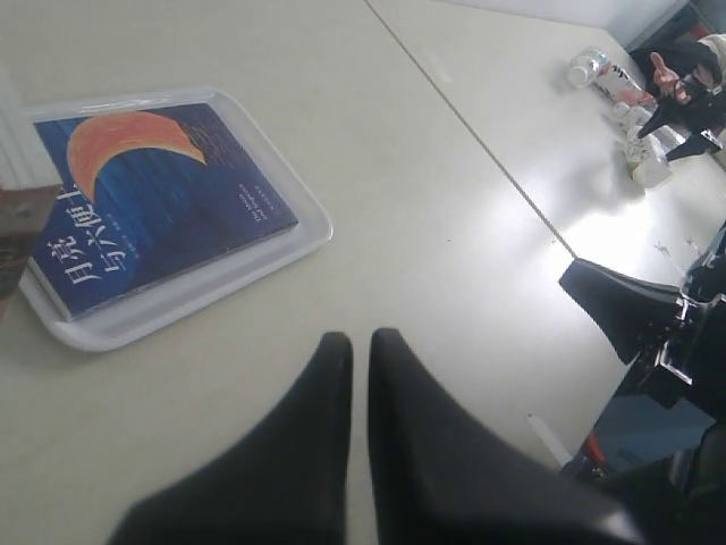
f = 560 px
I'm trying to tell which is farther from the camera, the point at column 705, row 325 or the point at column 411, row 117. Answer in a sentence.
Answer:
Of the point at column 705, row 325 and the point at column 411, row 117, the one farther from the camera is the point at column 411, row 117.
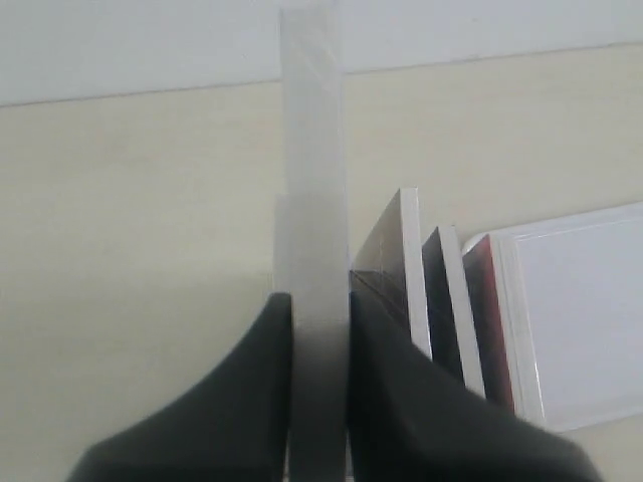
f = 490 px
I'm trying to tell which is farther from the camera, the point at column 571, row 350 or the point at column 127, row 127. Answer in a sentence.
Answer:
Of the point at column 571, row 350 and the point at column 127, row 127, the one farther from the camera is the point at column 127, row 127.
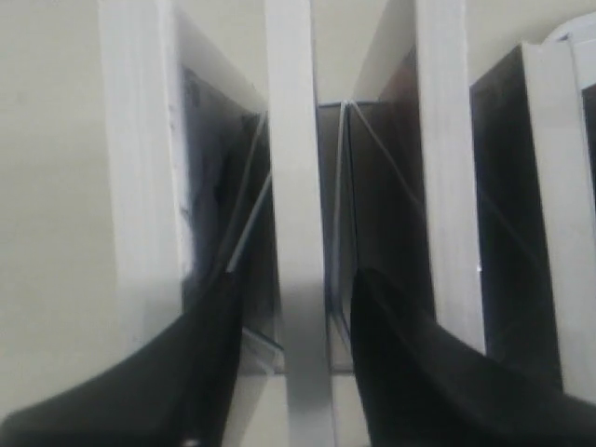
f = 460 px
I'm trying to tell which is farther from the camera, the point at column 224, row 252 or the point at column 519, row 211. Answer in a sentence.
Answer:
Of the point at column 224, row 252 and the point at column 519, row 211, the one farther from the camera is the point at column 224, row 252.
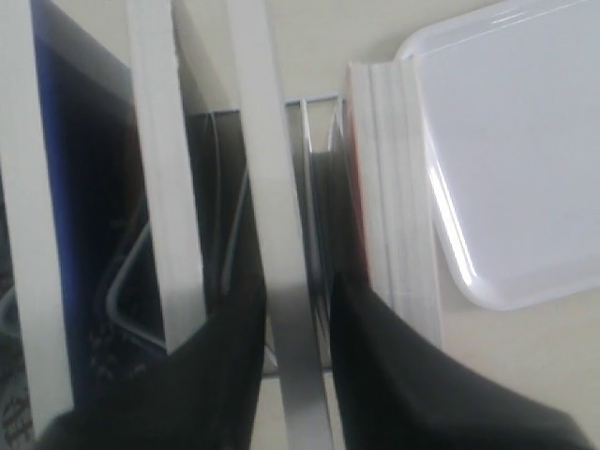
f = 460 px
I'm trying to tell which is farther from the camera, the point at column 167, row 321 or the point at column 294, row 83. Answer in a sentence.
Answer:
Of the point at column 167, row 321 and the point at column 294, row 83, the one farther from the camera is the point at column 294, row 83.
